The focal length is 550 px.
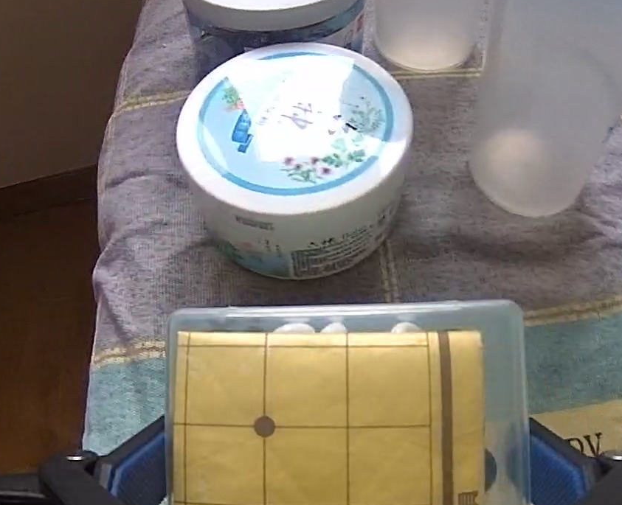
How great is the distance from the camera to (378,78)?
23.8 cm

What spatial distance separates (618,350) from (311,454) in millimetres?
178

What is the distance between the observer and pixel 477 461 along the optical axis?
0.113m

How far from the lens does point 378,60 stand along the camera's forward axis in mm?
320

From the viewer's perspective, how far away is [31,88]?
727 mm

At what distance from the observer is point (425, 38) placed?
0.972ft

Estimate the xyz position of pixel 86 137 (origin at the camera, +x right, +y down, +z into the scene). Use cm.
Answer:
(-37.2, -19.4, 84.8)

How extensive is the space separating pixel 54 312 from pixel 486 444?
92.5 cm

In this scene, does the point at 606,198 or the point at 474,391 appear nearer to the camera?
the point at 474,391

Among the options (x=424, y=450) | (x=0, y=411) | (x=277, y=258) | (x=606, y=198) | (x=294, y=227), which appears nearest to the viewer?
(x=424, y=450)

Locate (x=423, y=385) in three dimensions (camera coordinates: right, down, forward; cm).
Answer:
(2.5, 3.0, 11.9)

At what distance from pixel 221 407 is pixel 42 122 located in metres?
0.827

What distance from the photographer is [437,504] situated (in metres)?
0.109

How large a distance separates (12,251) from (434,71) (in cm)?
92.7

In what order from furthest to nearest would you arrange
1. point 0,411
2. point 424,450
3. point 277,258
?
point 0,411 > point 277,258 > point 424,450

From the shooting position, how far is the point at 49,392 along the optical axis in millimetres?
830

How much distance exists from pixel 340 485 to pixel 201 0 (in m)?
0.231

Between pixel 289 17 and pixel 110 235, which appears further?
pixel 110 235

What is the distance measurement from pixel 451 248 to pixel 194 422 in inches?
6.70

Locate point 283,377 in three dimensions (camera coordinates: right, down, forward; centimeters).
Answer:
(-0.6, 2.8, 12.2)

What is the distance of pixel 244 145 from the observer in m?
0.222

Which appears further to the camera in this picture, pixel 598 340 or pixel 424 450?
pixel 598 340

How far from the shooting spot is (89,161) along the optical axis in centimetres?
90.6
